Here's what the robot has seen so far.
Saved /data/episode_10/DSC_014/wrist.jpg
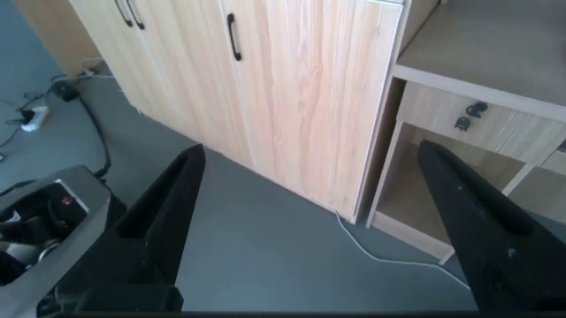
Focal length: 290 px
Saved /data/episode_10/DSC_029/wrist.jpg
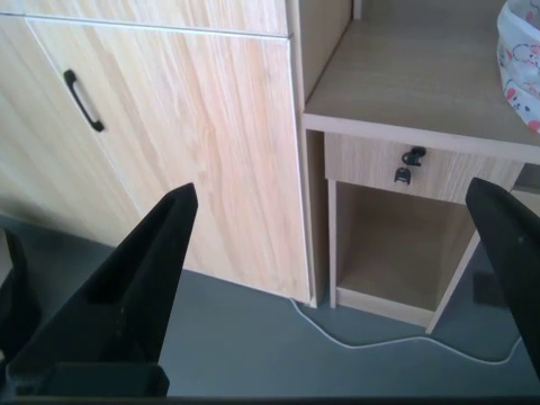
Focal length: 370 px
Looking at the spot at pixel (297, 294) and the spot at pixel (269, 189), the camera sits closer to the spot at pixel (269, 189).
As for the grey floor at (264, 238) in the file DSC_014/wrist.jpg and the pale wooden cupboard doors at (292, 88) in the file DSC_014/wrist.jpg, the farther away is the grey floor.
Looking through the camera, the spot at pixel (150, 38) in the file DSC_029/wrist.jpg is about 52.4 centimeters away.
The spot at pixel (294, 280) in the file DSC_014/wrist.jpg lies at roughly 95.0 centimeters from the camera.
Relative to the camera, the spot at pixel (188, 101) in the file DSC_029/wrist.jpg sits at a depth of 58.2 centimeters.
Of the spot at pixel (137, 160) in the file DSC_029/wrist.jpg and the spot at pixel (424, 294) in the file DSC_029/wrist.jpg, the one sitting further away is the spot at pixel (424, 294) in the file DSC_029/wrist.jpg.
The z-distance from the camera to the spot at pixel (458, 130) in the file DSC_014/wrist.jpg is 59.0 centimeters.
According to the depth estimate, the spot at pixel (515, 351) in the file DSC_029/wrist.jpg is 88.6 centimeters from the camera.
